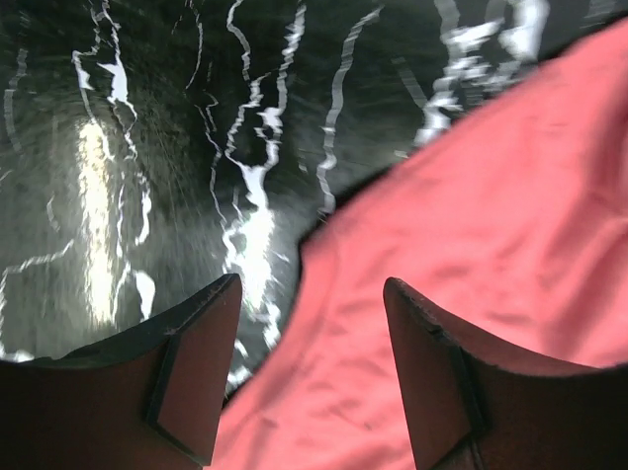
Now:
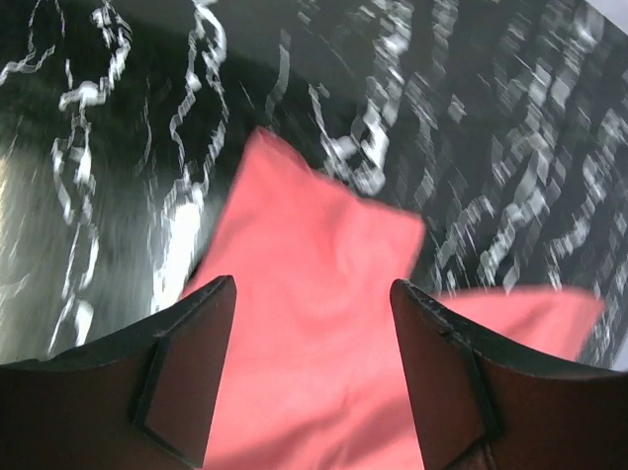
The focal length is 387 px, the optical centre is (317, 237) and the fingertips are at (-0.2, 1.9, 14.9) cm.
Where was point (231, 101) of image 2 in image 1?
out of view
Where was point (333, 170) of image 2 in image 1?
[458, 77]
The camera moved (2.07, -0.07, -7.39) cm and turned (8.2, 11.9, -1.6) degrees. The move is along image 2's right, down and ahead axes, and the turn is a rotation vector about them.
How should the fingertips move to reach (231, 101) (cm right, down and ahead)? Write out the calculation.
Match in image 1: out of view, so can't triangulate
Depth by eye: about 25.1 cm
Right of the camera = (x - centre x) * depth / focal length = (231 - 317) * 25.1 / 387 = -5.6 cm
Down from the camera = (y - centre y) * depth / focal length = (101 - 237) * 25.1 / 387 = -8.8 cm
Offset = (right, down, depth) - fingertips = (-5.6, -8.8, 25.1) - (-0.2, 1.9, 14.9) = (-5.4, -10.7, 10.2) cm
Between the fingers? no
